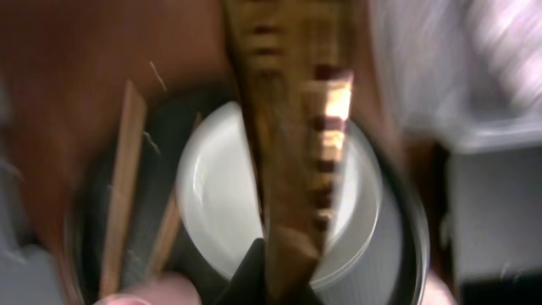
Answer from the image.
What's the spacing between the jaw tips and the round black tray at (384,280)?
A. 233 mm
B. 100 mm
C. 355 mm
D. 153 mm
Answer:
A.
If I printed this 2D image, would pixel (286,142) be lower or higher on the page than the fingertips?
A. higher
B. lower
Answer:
A.
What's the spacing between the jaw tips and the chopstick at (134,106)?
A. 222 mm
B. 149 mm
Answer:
A.
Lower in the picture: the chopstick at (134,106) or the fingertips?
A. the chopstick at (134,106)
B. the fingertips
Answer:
B.
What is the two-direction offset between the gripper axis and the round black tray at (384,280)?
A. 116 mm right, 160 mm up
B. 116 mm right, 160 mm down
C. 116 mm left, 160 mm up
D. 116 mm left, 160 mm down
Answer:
B.
